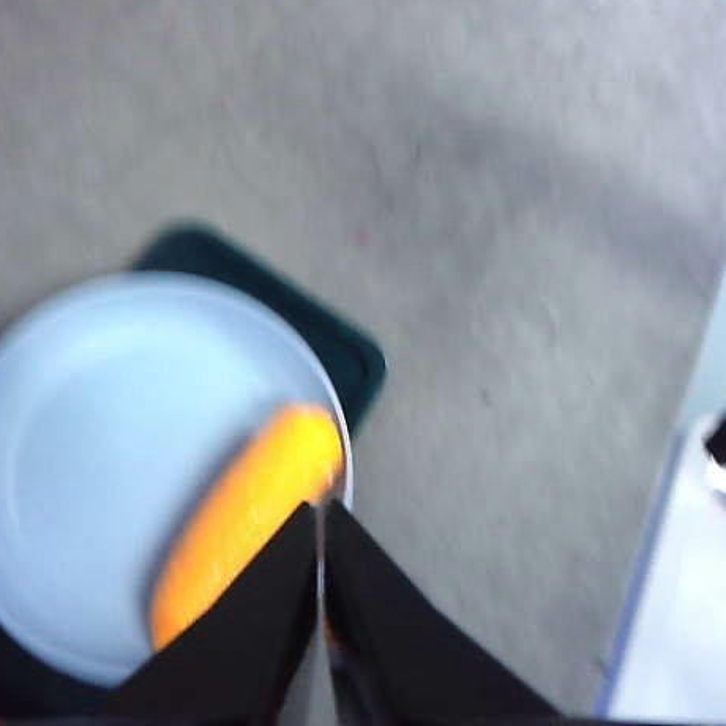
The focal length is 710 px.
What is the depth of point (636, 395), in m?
0.50
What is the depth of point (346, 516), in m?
0.11
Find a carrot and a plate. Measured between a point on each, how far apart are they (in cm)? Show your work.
Carrot: pixel (289, 464), depth ≈ 37.3 cm
Plate: pixel (114, 401), depth ≈ 40.5 cm
Gap in the image plane ≈ 10.5 cm
Depth gap = 40.5 - 37.3 = 3.2 cm
Total distance = √(gap in the image plane² + depth gap²) = √(10.5² + 3.2²) = 11.0 cm
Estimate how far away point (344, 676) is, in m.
0.10
